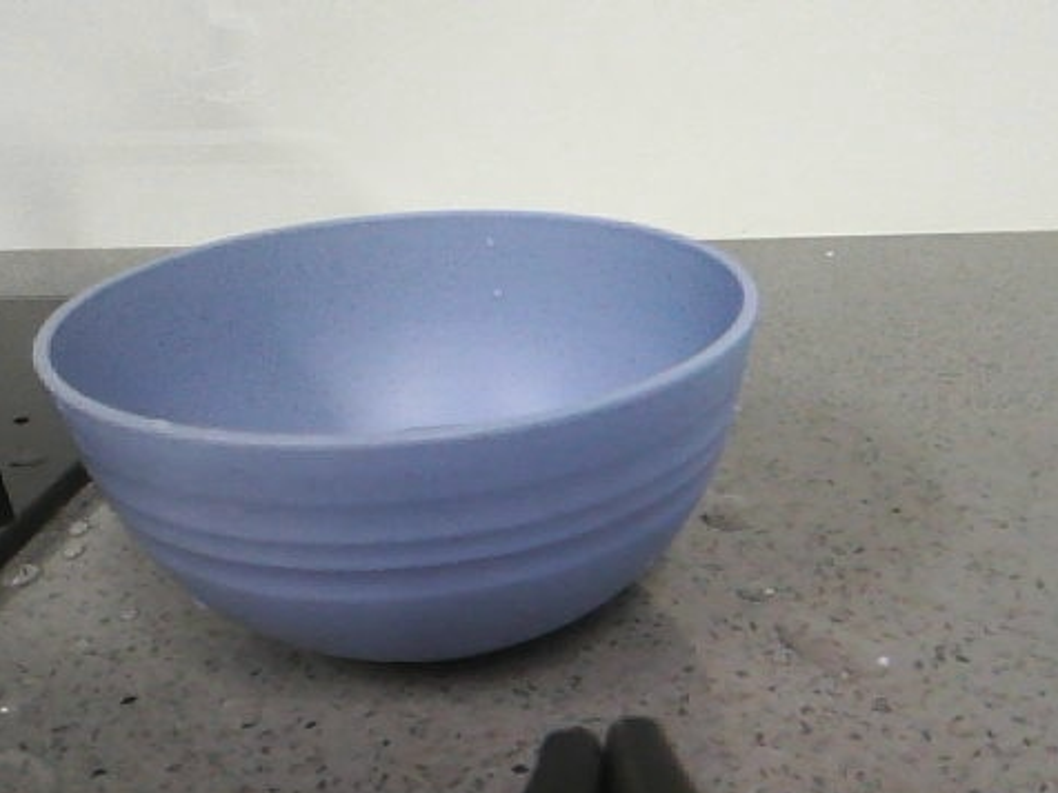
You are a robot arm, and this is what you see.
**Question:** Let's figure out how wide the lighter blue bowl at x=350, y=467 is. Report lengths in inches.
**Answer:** 4.6 in

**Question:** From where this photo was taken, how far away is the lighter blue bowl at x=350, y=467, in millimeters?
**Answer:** 173 mm

